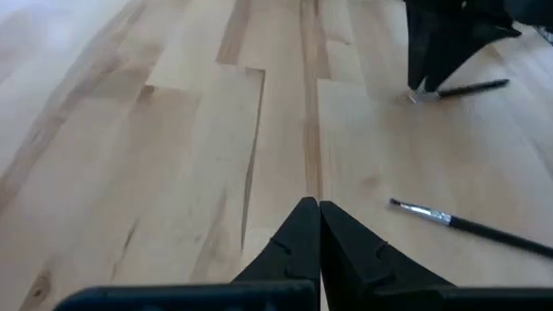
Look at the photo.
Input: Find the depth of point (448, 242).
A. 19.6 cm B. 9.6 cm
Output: A. 19.6 cm
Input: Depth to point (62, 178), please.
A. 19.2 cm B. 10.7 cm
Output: A. 19.2 cm
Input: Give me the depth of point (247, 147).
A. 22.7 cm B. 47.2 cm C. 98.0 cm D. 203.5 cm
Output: A. 22.7 cm
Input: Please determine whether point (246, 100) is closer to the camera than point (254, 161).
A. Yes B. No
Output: B. No
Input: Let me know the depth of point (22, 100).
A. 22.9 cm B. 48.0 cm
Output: A. 22.9 cm
